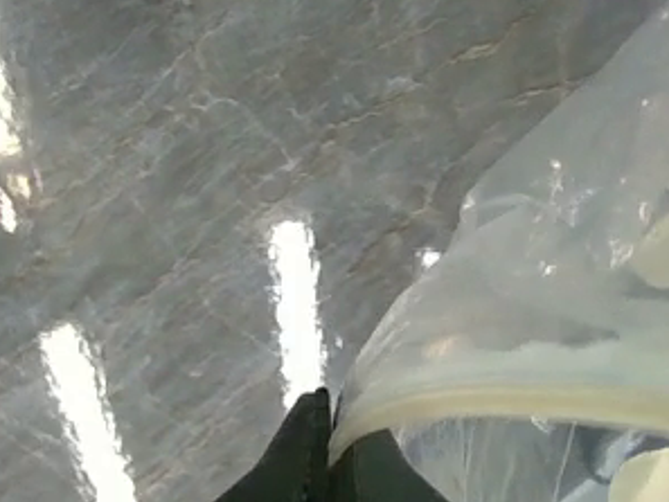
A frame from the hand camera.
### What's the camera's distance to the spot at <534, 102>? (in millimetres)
314 millimetres

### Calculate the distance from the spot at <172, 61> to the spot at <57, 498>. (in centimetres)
13 centimetres

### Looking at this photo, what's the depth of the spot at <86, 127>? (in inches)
8 inches

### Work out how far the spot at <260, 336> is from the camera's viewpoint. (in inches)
11 inches

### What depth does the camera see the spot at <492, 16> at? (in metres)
0.28 metres

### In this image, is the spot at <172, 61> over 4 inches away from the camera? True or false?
True

